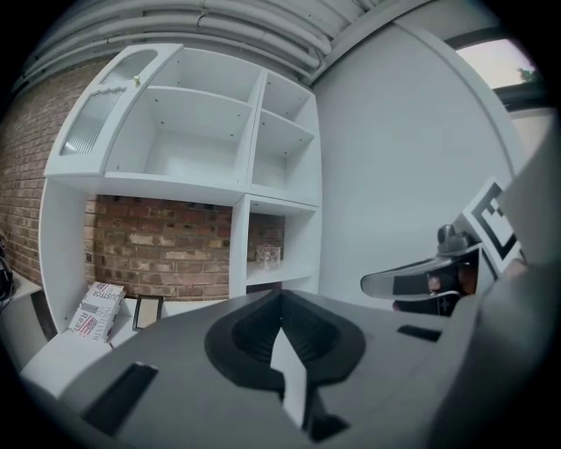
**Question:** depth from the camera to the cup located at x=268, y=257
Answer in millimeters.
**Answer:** Roughly 465 mm.

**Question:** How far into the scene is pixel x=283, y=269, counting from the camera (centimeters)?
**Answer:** Roughly 49.8 cm.

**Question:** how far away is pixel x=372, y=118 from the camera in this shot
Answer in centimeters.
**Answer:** Roughly 60.6 cm.

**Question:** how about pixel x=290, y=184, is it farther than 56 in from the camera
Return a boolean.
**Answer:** False

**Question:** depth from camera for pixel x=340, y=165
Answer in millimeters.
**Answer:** Roughly 812 mm.

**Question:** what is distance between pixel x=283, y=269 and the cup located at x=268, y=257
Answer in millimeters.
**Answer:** Roughly 86 mm.

